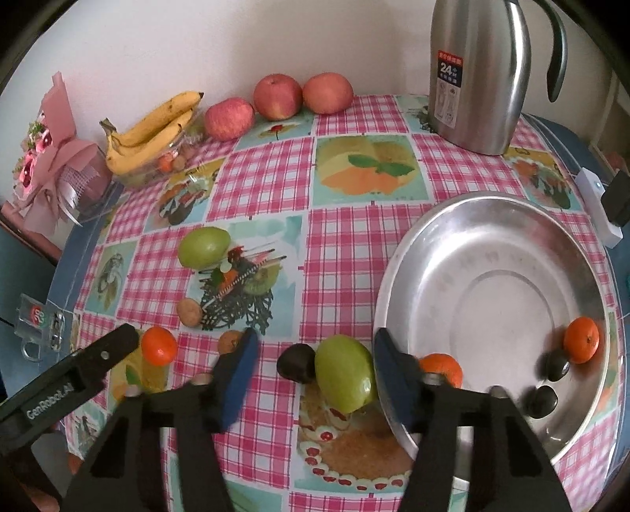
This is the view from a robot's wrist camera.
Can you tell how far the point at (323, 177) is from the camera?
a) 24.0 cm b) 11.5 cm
a) 24.0 cm
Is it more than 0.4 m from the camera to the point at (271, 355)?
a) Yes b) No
b) No
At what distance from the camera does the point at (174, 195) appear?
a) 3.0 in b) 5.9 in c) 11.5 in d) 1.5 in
c) 11.5 in
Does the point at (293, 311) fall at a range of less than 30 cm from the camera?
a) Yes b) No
a) Yes
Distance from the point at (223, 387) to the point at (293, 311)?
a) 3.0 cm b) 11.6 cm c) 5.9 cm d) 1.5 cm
b) 11.6 cm
